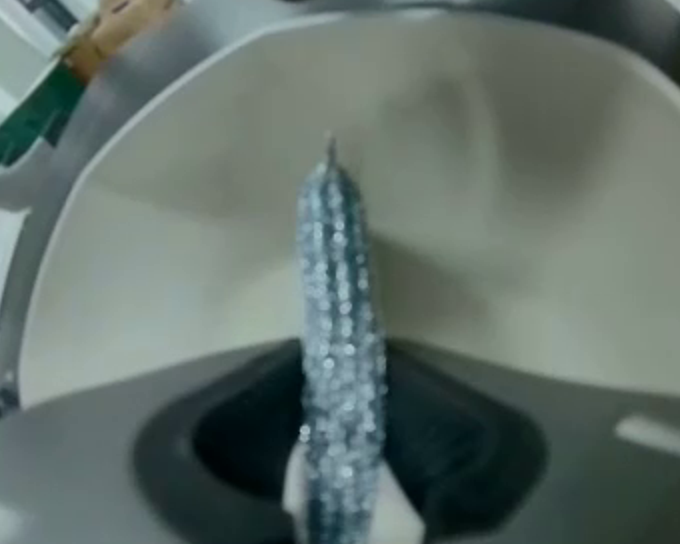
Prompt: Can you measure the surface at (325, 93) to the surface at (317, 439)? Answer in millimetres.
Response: Roughly 121 mm.

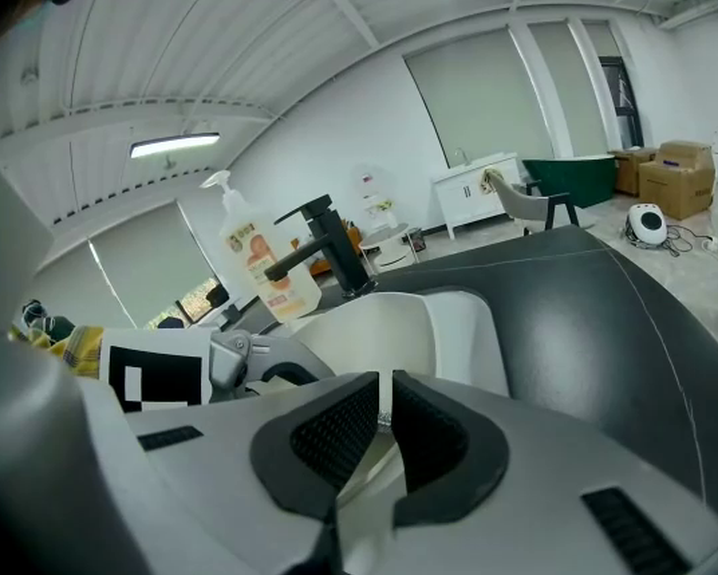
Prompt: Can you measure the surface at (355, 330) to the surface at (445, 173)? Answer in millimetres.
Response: Roughly 2421 mm.

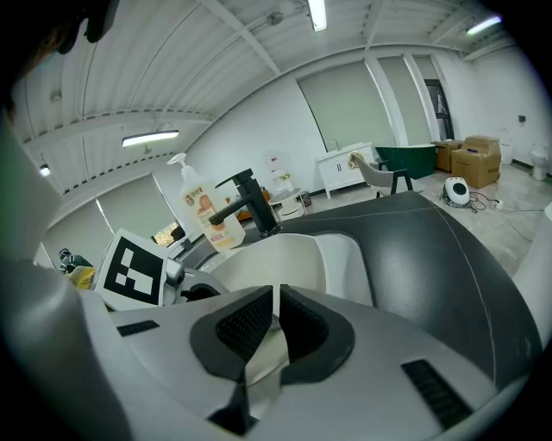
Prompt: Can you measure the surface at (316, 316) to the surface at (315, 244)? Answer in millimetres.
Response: Roughly 153 mm.

